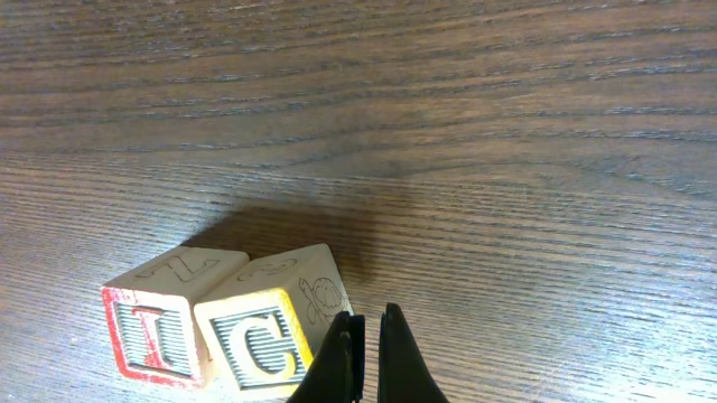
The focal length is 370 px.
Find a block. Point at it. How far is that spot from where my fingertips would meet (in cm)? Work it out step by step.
Where the fingertips would meet: at (355, 330), depth ≈ 9.5 cm
Block: at (150, 297), depth ≈ 9.7 cm
Forward = object depth - fingertip depth = 9.7 - 9.5 = 0.2 cm
Right of the fingertips ≈ -5.5 cm
Down from the fingertips ≈ -0.8 cm
Distance = sqrt(forward^2 + right^2 + down^2) = sqrt(0.2^2 + (-5.5)^2 + (-0.8)^2) = 5.6 cm
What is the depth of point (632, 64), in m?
0.081
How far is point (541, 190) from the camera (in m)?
0.093
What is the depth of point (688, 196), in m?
0.085
